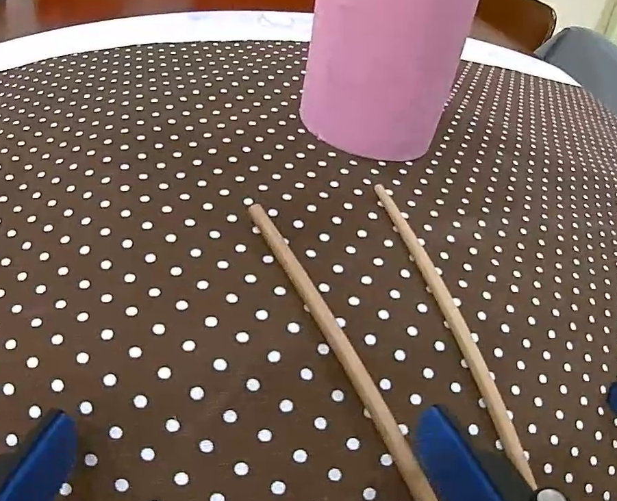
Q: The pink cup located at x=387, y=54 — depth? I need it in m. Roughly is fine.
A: 0.18
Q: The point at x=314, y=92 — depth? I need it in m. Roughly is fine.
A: 0.22
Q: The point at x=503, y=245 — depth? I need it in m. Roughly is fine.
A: 0.20
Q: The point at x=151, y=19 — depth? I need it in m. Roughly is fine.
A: 0.33
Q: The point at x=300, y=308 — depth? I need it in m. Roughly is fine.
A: 0.15
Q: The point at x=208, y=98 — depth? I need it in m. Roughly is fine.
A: 0.24
